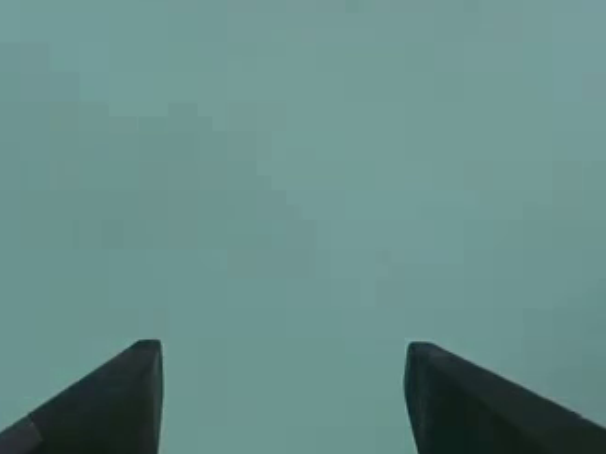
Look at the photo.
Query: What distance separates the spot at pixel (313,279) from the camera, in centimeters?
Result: Roughly 25.2 centimeters.
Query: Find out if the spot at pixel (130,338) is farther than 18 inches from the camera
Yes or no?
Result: No.
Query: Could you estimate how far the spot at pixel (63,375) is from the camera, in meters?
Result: Roughly 0.218 meters.
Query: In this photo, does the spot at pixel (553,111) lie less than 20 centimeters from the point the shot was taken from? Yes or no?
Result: No.
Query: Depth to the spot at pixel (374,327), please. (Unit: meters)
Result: Roughly 0.265 meters.
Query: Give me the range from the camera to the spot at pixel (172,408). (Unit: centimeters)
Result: Roughly 23.6 centimeters.
